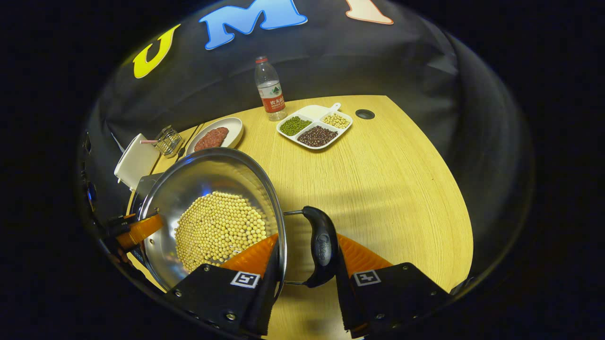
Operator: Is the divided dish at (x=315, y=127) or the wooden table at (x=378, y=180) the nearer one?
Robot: the wooden table
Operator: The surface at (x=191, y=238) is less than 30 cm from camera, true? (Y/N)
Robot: Y
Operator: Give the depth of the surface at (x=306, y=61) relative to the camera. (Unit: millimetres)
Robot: 341 mm
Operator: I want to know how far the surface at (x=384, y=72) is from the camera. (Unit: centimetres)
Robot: 34.1 cm
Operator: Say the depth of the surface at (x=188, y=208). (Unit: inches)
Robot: 8.3 in
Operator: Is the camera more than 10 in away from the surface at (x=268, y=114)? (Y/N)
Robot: Y
